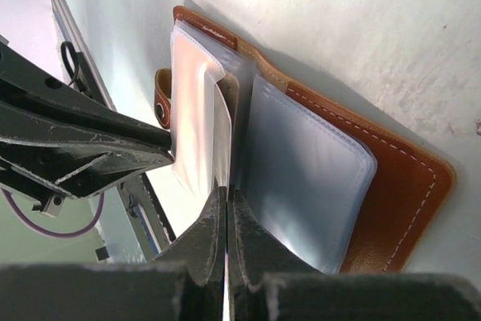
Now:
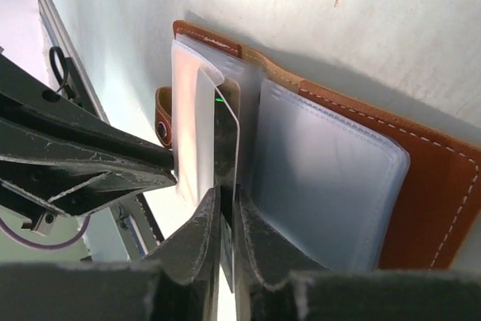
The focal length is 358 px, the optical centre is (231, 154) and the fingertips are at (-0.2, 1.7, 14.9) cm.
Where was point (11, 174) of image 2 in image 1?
[19, 157]
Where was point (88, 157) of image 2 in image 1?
[88, 138]
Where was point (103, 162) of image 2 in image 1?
[103, 143]
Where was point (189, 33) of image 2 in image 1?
[188, 20]
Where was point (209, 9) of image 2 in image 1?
out of view
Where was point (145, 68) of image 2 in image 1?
[147, 57]
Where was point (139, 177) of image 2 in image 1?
[138, 157]
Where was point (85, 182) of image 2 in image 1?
[88, 163]
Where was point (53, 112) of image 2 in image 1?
[55, 98]
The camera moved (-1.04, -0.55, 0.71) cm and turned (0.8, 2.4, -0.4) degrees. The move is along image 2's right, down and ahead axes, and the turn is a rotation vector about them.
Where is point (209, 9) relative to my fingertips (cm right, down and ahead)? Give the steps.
Same point in image 1: out of view, so can't triangulate
Depth by eye ≈ 16.6 cm
Right of the camera = (x - centre x) × depth / focal length = (209 - 231) × 16.6 / 358 = -1.0 cm
Down from the camera = (y - centre y) × depth / focal length = (9 - 154) × 16.6 / 358 = -6.7 cm
From the fingertips = (right, down, depth) - fingertips = (-1.0, -6.7, 16.6) - (-0.2, 1.7, 14.9) = (-0.8, -8.4, 1.7) cm
Between the fingers? no
